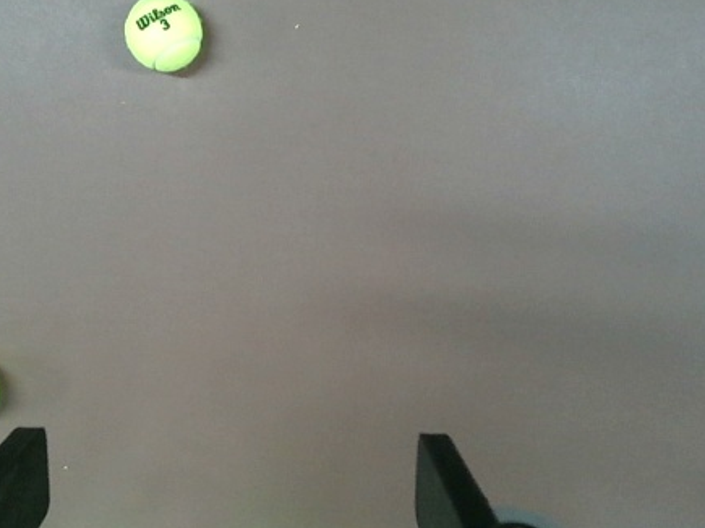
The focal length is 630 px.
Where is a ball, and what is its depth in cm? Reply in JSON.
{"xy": [164, 26], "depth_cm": 54.3}
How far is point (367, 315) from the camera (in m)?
0.658
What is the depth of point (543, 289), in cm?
65.1
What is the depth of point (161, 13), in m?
0.543
